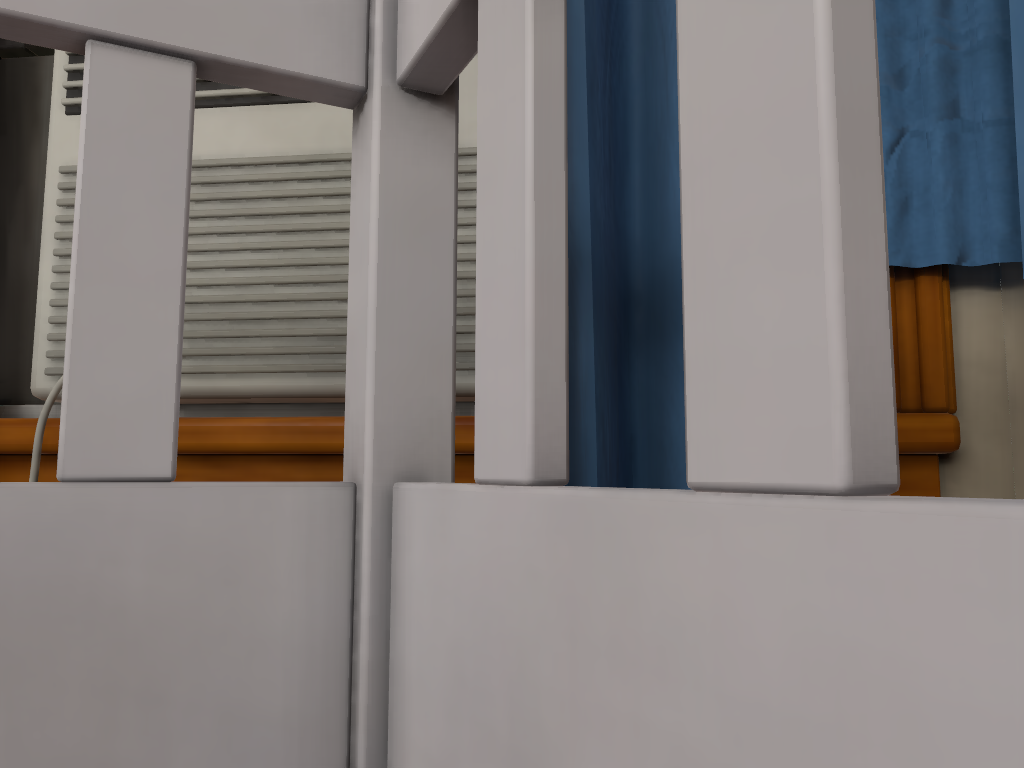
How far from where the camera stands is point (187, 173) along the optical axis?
1.036 ft

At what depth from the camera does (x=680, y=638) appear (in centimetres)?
15.3

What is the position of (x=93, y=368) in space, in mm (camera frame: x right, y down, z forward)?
(-155, -6, 294)

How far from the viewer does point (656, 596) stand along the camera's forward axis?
0.16 m

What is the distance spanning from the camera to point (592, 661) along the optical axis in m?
0.18

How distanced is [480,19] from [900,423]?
1.521 feet

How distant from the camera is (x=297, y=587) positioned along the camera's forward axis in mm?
316

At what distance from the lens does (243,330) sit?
663 mm

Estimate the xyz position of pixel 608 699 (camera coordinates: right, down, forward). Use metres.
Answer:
(0.021, 0.069, 0.175)

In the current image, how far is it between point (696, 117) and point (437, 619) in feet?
0.61

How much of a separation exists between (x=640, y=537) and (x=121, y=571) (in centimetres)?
21.2

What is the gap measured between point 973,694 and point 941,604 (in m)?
0.01

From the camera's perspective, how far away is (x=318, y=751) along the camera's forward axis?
31.3 cm

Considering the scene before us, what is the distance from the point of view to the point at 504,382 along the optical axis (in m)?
0.24

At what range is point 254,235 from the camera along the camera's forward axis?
2.220ft

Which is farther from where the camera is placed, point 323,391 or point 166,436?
point 323,391

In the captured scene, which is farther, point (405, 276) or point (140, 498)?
point (405, 276)

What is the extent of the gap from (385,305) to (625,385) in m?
0.29

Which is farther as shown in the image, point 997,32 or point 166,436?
point 997,32

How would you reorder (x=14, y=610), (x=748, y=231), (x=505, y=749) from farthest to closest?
(x=14, y=610) → (x=505, y=749) → (x=748, y=231)

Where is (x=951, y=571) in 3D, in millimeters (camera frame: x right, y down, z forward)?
(58, 25, 104)

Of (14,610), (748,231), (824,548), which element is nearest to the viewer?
(824,548)

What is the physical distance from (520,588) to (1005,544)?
0.448 feet
